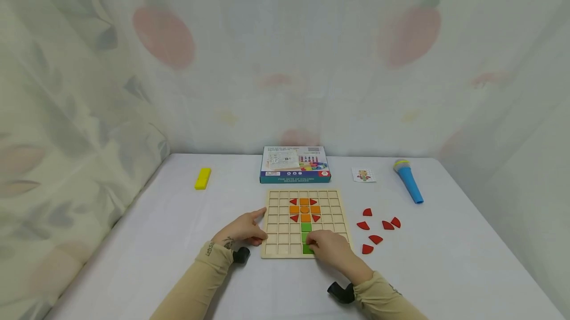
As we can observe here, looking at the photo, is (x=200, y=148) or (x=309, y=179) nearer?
(x=309, y=179)

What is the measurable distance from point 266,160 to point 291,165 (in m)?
0.088

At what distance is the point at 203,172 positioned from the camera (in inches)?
28.15

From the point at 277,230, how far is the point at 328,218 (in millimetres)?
147

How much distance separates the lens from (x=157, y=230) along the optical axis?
0.551m

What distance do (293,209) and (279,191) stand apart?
3.15 inches

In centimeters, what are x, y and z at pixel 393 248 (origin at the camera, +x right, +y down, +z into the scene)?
(25.5, 24.4, 51.8)

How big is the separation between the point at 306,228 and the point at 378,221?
0.657 ft

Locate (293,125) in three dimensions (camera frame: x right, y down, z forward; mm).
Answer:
(10, -134, 725)

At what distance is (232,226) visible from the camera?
0.468 metres

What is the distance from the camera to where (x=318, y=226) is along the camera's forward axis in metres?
0.557

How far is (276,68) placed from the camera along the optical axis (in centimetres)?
57.0

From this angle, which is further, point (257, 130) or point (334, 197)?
point (257, 130)

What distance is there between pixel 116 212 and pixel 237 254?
14.51 inches

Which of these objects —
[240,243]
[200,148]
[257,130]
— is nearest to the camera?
[240,243]

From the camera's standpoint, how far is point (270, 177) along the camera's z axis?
67.0 cm

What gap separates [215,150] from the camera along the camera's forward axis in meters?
0.829

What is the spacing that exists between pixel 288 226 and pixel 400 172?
1.406 feet

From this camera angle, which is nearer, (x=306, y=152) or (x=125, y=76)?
(x=125, y=76)

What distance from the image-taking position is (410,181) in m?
0.664

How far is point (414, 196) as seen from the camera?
2.069 feet

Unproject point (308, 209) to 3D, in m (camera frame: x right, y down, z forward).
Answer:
(0.052, 0.157, 0.597)

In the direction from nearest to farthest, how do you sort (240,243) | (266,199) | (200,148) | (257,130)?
(240,243)
(266,199)
(257,130)
(200,148)
